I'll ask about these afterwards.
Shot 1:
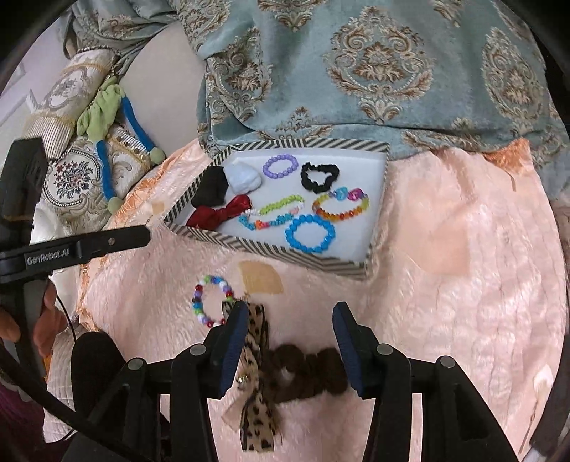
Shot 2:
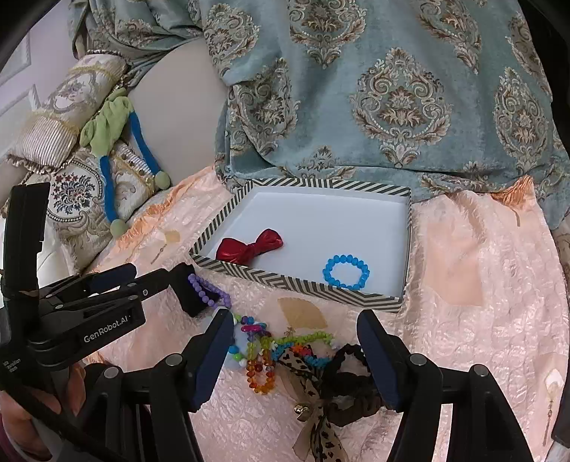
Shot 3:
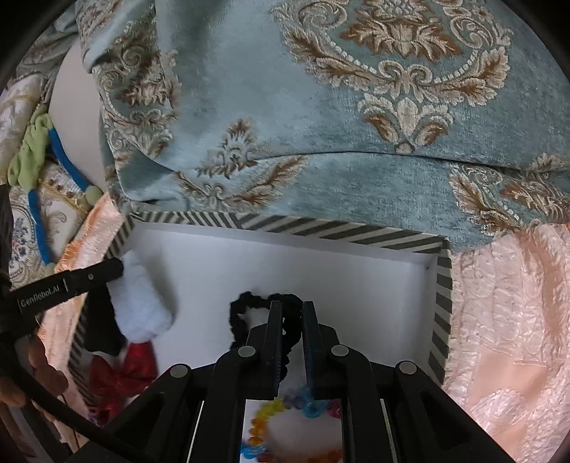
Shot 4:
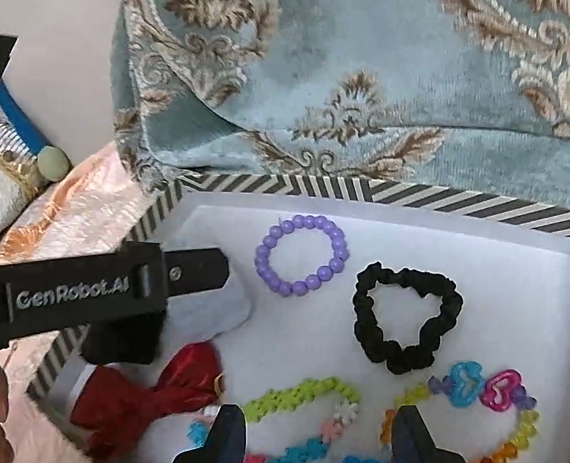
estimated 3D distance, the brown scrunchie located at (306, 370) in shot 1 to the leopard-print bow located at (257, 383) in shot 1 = 0.045 meters.
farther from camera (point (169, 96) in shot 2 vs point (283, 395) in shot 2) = Point (169, 96) in shot 2.
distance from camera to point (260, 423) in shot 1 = 0.134 meters.
